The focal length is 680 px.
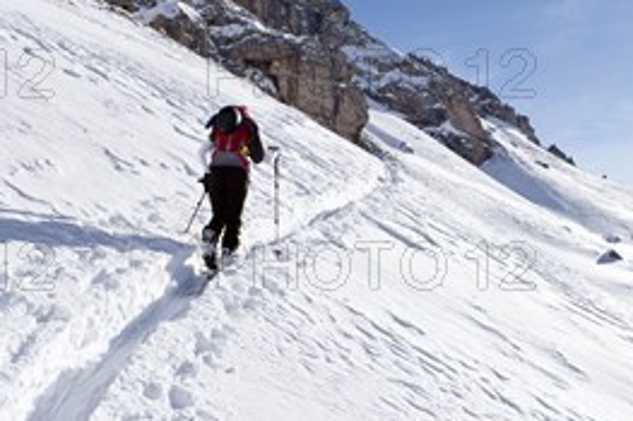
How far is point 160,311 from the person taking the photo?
8.55 m

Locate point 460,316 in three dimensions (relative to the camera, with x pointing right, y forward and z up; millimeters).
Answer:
(2624, 12152, -1879)

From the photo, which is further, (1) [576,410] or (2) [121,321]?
(1) [576,410]

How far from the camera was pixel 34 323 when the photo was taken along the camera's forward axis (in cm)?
700

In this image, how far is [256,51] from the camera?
166 ft

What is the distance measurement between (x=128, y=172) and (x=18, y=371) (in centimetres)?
697

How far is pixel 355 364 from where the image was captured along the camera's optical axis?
841 centimetres

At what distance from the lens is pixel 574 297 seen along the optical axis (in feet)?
63.5

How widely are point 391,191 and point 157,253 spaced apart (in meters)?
15.0

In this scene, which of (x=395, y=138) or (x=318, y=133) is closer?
(x=318, y=133)

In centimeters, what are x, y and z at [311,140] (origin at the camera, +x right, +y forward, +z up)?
(-7, 2715, 280)

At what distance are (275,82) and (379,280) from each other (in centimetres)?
3968

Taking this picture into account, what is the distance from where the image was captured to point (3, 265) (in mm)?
7675

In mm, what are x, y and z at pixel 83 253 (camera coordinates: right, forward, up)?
(-2721, 8986, -472)

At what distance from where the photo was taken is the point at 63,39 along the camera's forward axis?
19.3 meters

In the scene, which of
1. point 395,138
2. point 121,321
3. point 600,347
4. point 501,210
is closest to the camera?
point 121,321

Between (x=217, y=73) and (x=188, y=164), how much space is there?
16.8 meters

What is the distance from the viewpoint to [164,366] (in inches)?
278

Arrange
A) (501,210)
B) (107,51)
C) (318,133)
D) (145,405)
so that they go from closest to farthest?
(145,405) < (107,51) < (318,133) < (501,210)

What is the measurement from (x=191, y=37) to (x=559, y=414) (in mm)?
43224

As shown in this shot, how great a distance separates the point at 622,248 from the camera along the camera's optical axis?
5223cm

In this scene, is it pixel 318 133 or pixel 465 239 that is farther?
pixel 318 133

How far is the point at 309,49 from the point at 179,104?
33.4 metres
